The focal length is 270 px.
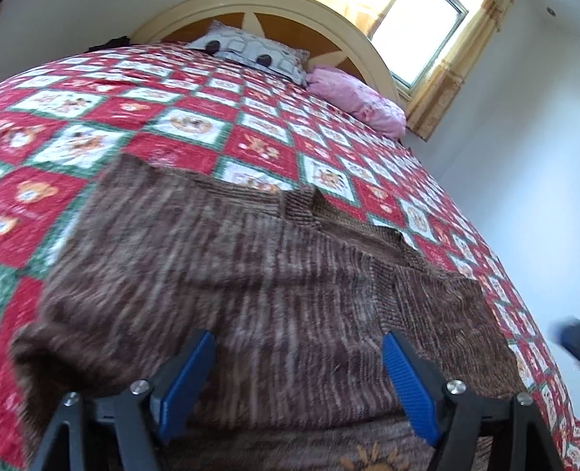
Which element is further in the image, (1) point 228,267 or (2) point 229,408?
(1) point 228,267

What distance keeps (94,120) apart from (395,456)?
398 millimetres

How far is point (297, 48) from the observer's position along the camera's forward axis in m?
1.272

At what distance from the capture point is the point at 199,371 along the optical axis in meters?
0.084

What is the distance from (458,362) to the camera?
0.170m

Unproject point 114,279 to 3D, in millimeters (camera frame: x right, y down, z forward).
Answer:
(-88, 20, 109)

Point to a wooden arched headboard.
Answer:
[295,17]

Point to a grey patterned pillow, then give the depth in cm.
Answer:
(253, 54), 105.5 cm

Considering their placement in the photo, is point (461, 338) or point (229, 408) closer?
point (229, 408)

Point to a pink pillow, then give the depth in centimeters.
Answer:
[356,104], 115.2 centimeters

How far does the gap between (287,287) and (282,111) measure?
52.7cm

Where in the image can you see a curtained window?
[425,17]

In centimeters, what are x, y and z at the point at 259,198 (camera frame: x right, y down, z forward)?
(-2.6, -3.1, 21.7)

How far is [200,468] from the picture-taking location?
0.218ft

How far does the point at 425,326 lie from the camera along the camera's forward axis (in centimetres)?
18.9

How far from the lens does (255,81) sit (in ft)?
2.469

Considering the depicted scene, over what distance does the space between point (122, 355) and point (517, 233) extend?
1905mm

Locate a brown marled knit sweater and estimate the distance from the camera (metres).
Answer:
[261,297], 0.146 metres

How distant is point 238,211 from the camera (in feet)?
0.636

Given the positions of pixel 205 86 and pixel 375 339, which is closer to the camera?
pixel 375 339

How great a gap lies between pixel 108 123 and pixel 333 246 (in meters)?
0.271

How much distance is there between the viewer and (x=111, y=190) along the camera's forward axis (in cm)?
14.2
